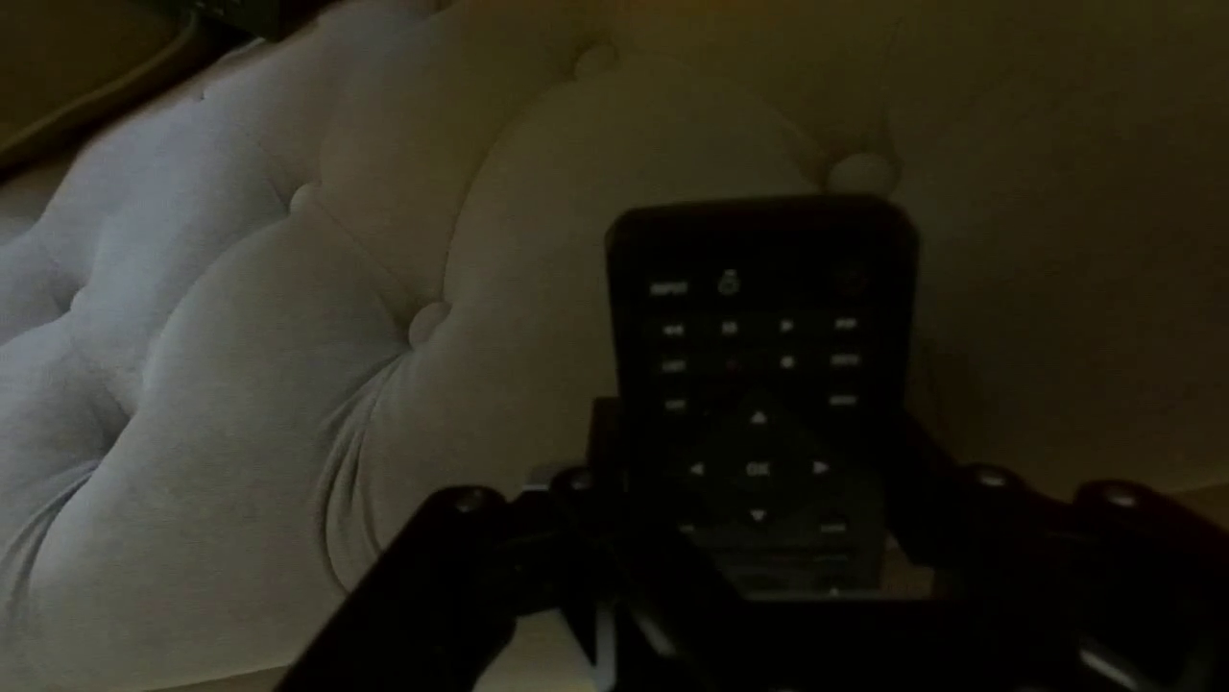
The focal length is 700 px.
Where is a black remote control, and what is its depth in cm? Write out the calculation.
Pixel: (761, 284)
Edge pixels: (622, 406), (903, 390)
Apparent span = sqrt((903 - 622)**2 + (406 - 390)**2) = 281 px
Physical span ~ 5.6 cm
Distance from the camera = focal length * physical span / apparent span = 700 * 5.6 / 281 = 14.0 cm
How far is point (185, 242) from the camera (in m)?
0.35
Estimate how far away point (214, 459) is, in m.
0.24
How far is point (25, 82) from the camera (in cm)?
44.4
